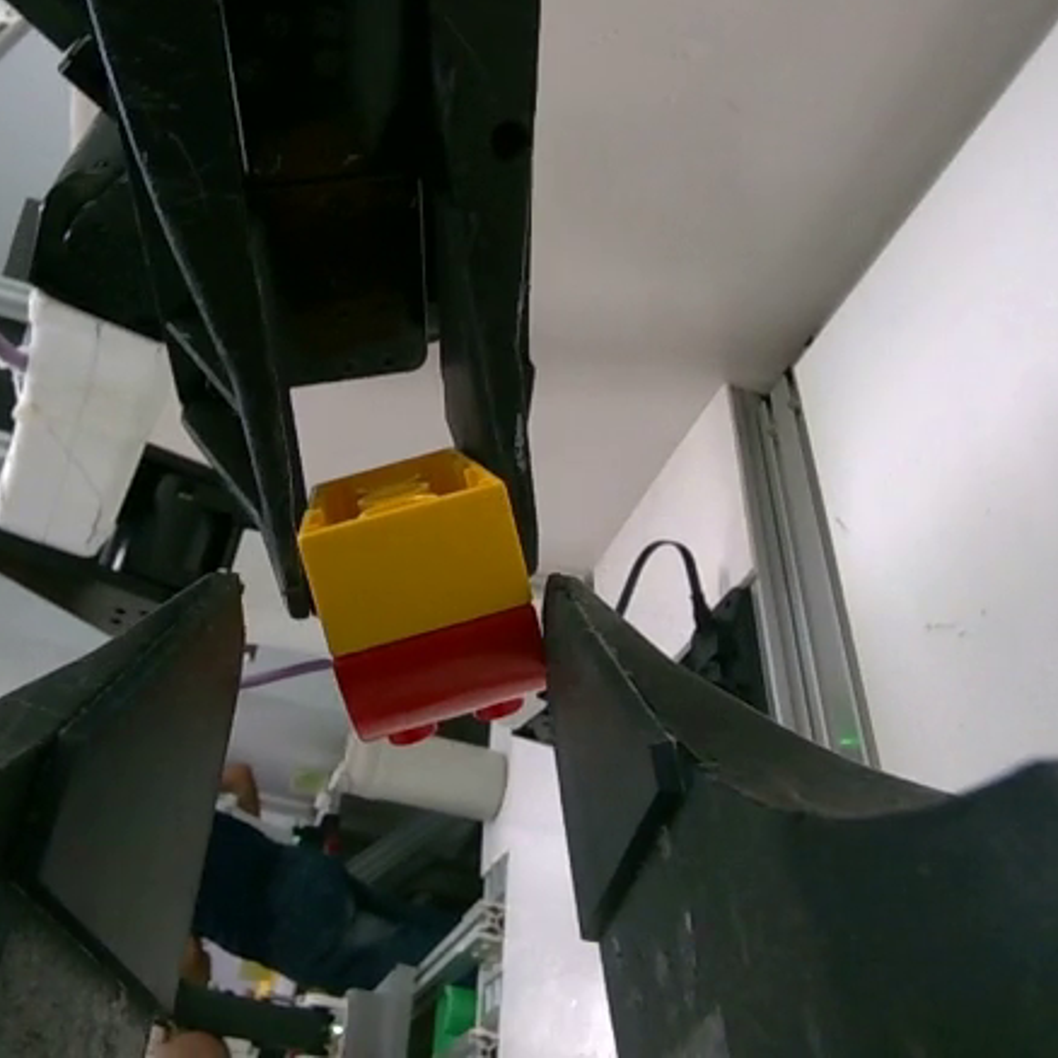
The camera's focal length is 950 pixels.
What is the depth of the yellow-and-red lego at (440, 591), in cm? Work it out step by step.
Physical span ≈ 3.1 cm
Endpoints: (322, 624), (525, 568)
Span in pixels = √((525 − 322)² + (624 − 568)²) = 211 px
Depth = focal length × physical span ÷ span in pixels = 950 × 3.1 ÷ 211 = 14.0 cm
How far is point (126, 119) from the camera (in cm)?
16.8
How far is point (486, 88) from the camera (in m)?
0.177
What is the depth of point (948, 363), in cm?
50.7
